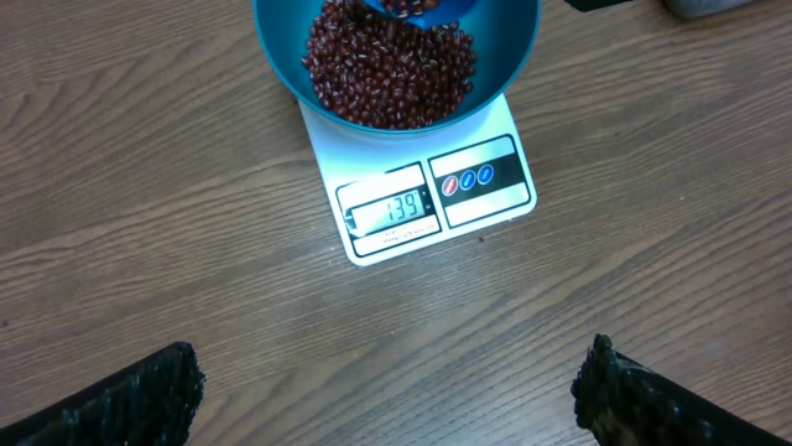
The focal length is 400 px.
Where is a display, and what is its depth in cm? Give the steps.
Position in the image: (397, 209)
Edge pixels: (355, 223), (421, 201)
Size in pixels = √((421 - 355)² + (223 - 201)²) = 70 px
True size ≈ 5.2 cm
Depth = focal length × true size / size in pixels = 400 × 5.2 / 70 = 29.7 cm
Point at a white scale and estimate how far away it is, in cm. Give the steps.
Position in the image: (422, 187)
Edge pixels: (326, 187), (515, 128)
Size in pixels = √((515 - 326)² + (187 - 128)²) = 198 px
True size ≈ 15.1 cm
Depth = focal length × true size / size in pixels = 400 × 15.1 / 198 = 30.5 cm
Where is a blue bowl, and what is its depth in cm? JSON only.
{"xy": [501, 20], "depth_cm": 27.3}
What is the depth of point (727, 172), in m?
0.329
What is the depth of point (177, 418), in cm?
8.7
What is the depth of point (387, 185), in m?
0.302
